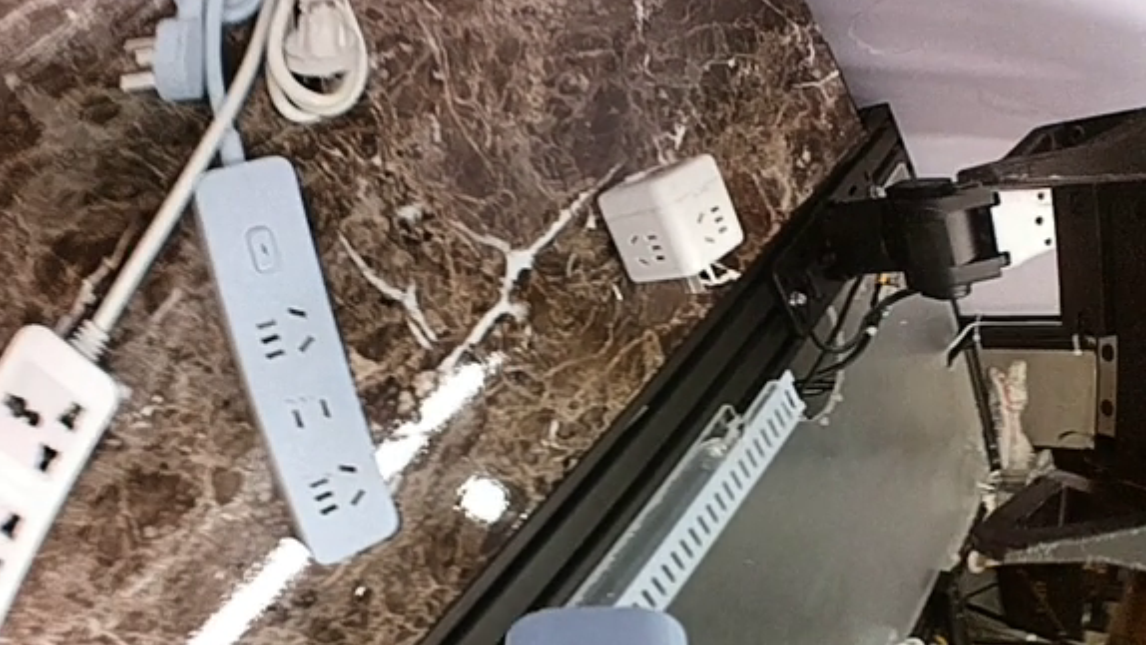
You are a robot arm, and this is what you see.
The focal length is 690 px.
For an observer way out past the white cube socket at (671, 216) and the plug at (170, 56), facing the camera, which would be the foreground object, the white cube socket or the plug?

The white cube socket.

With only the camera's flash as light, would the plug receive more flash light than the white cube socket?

Yes.

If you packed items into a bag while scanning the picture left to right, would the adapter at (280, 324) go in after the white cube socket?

No.

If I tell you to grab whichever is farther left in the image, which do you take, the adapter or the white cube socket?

The adapter.

